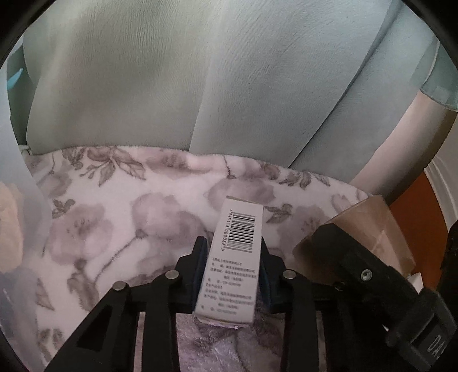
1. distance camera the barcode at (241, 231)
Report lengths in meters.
The depth of the barcode at (241, 231) is 0.093 meters.
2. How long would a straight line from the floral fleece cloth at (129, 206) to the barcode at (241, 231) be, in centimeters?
A straight line from the floral fleece cloth at (129, 206) to the barcode at (241, 231) would be 10.0 centimeters long.
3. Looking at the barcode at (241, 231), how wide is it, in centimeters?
Width-wise, the barcode at (241, 231) comes in at 1.4 centimeters.
